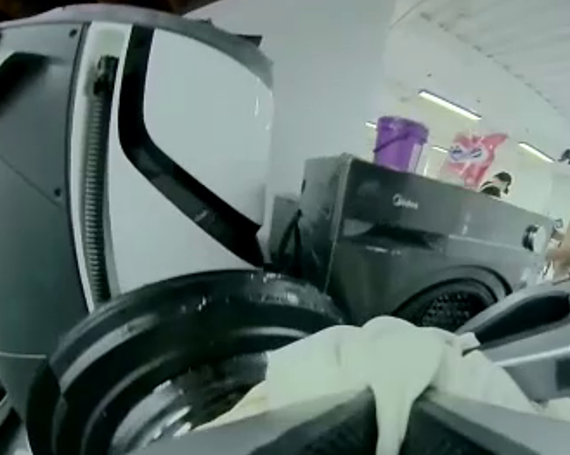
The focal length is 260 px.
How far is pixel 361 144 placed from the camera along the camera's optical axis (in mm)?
1797

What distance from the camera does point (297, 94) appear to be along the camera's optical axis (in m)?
1.639

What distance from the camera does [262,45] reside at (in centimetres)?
152.7

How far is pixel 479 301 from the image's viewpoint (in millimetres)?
470

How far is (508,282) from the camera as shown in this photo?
0.441 meters

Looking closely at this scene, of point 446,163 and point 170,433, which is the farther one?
point 446,163

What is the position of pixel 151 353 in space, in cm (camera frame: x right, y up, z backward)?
(-12.4, -10.6, -22.2)

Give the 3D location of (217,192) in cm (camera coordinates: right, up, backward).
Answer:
(-12.6, 6.4, -51.2)

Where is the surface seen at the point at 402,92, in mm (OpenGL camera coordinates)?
(1684, 2190, -3621)

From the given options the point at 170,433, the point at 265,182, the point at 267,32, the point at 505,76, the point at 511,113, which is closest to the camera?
the point at 170,433

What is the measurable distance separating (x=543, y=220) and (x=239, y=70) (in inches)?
29.05

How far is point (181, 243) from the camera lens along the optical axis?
488 mm

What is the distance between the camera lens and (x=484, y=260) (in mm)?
419

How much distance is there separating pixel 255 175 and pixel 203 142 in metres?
0.129

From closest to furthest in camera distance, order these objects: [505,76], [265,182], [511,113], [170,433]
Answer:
[170,433], [265,182], [505,76], [511,113]

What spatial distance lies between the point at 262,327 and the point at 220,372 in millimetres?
62

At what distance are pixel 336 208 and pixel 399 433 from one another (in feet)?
1.141

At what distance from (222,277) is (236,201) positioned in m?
0.290

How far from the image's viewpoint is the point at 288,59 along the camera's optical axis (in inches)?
61.71

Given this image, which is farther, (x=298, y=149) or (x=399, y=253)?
(x=298, y=149)

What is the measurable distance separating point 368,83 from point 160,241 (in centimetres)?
175.5

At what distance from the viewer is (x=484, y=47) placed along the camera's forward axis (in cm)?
198.2
